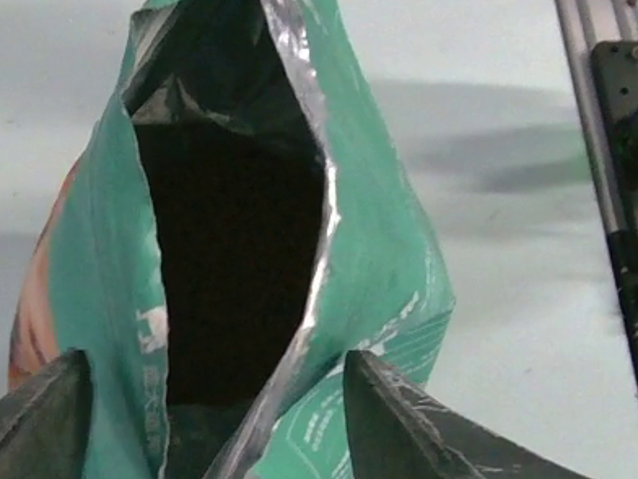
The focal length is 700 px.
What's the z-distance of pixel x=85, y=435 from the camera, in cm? Roughly 13.4cm.
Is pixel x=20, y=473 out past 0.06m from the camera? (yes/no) yes
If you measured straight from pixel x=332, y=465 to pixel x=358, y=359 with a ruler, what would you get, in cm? Straight line: 14.9cm.
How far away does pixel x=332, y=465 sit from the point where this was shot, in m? It's roughly 0.271m from the lens.
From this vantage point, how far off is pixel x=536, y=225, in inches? Around 21.6in.
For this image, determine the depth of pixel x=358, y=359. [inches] Roughly 5.4in from the viewpoint.
